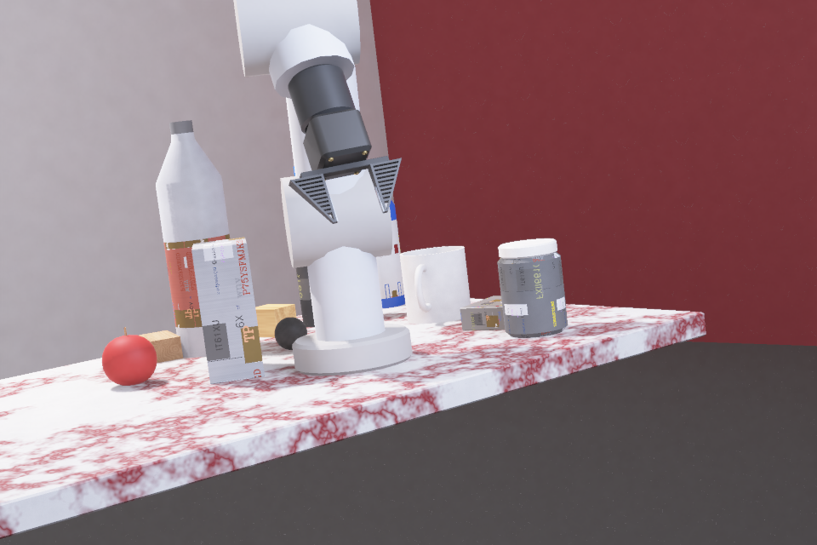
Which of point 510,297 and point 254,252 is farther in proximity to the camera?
point 254,252

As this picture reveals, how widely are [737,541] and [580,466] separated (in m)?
0.795

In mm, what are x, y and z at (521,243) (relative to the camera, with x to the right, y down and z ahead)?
(138, -36, 1575)

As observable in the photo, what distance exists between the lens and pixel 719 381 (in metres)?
4.498

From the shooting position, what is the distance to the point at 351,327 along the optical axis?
1480 mm

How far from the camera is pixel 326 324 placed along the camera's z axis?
58.59 inches

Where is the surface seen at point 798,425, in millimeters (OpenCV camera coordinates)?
(1155, 452, 3813)

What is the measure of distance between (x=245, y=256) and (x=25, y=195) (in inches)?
142.32

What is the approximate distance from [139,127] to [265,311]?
361.5 cm

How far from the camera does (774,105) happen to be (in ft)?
15.936

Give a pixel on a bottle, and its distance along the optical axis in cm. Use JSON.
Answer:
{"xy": [187, 225], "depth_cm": 168.6}

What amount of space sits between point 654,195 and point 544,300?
12.643 feet

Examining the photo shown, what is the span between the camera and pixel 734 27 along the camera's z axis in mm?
4920

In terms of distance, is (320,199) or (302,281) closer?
(320,199)

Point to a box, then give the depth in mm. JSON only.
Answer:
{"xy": [227, 310], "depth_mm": 1495}

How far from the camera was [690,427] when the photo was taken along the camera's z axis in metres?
3.941

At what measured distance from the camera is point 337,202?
57.32 inches

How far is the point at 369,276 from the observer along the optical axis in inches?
58.65

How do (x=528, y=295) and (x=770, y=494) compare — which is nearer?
(x=528, y=295)
